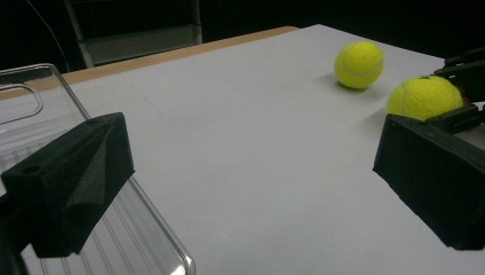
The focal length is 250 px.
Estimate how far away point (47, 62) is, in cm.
129.8
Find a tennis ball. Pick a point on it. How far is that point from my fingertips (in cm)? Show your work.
Where the fingertips would meet: at (253, 126), depth ≈ 10.8 cm
Tennis ball: at (359, 60), depth ≈ 33.4 cm
Ahead = object depth − fingertip depth = 33.4 − 10.8 = 22.6 cm
Right of the fingertips ≈ 15.4 cm
Down from the fingertips ≈ -10.0 cm
Straight-line distance = √(ahead² + right² + down²) = √(22.6² + 15.4² + (-10.0)²) = 29.1 cm
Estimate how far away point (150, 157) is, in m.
0.244
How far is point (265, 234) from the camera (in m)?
0.183
